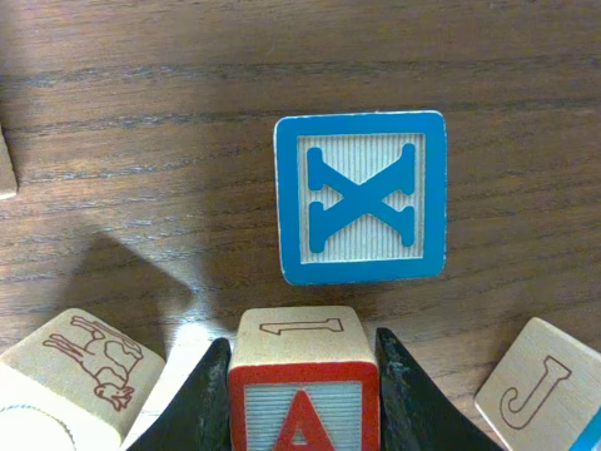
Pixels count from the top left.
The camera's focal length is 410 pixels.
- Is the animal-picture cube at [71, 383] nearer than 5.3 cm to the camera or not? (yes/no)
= No.
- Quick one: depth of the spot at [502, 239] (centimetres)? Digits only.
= 10.7
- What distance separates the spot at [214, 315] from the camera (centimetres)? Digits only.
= 10.6
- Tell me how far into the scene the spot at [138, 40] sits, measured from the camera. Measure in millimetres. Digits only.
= 96
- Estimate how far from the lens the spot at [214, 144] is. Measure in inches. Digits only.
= 3.9
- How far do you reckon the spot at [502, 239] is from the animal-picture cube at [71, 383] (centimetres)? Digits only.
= 10.6
